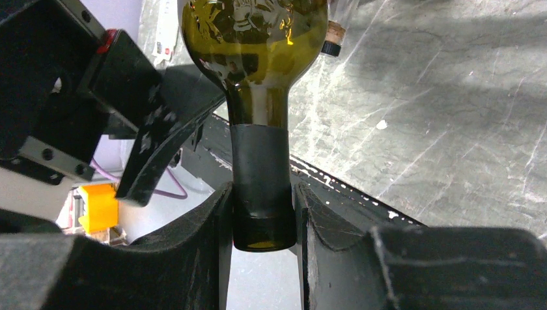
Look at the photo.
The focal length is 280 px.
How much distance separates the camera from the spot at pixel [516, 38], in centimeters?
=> 20.5 centimeters
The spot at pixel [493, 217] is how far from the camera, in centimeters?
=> 22.0 centimeters
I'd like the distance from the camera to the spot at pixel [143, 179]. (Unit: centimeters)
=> 17.8 centimeters
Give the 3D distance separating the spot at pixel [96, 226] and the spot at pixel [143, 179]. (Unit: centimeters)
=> 81.2 centimeters
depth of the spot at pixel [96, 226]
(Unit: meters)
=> 0.834 meters
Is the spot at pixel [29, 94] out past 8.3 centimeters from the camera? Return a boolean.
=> true
